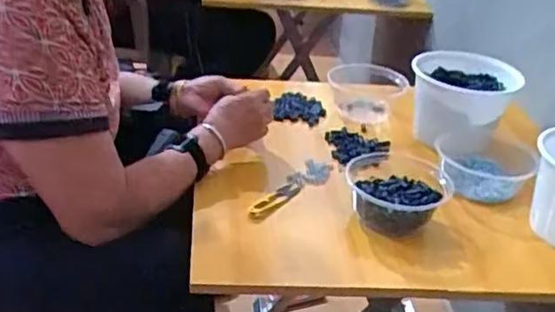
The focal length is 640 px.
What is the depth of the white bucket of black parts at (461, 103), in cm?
102.7
